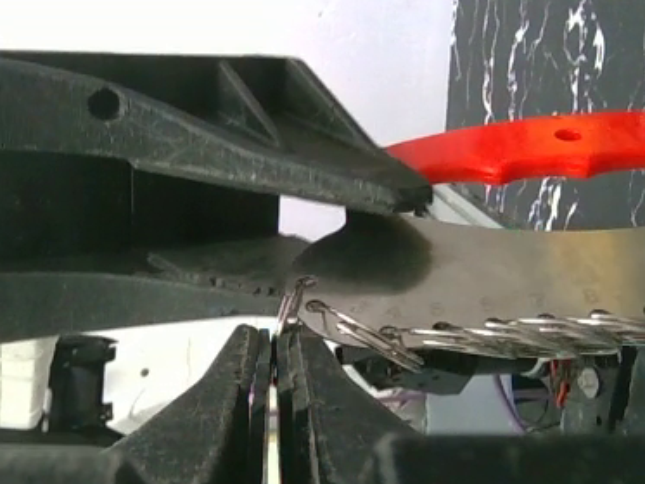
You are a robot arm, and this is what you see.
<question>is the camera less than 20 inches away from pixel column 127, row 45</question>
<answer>no</answer>
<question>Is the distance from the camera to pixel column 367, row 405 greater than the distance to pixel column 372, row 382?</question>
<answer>no</answer>
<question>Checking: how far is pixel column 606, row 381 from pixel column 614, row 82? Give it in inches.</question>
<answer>approx. 7.0 inches</answer>
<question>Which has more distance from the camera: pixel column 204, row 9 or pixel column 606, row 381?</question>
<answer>pixel column 204, row 9</answer>
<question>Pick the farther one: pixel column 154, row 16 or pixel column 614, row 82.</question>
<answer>pixel column 154, row 16</answer>
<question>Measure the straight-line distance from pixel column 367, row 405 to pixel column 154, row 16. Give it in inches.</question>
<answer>approx. 26.0 inches</answer>
